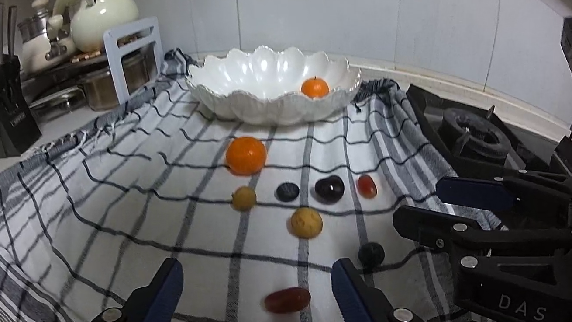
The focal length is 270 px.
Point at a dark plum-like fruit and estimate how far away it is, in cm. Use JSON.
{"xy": [329, 188], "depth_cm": 24.7}
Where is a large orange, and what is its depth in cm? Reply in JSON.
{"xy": [245, 155], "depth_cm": 27.9}
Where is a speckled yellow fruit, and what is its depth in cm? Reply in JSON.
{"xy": [306, 223], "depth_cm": 21.6}
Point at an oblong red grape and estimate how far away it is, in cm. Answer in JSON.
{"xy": [286, 300], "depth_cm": 17.1}
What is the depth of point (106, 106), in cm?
48.5
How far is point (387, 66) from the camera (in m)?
0.485
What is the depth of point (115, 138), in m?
0.374
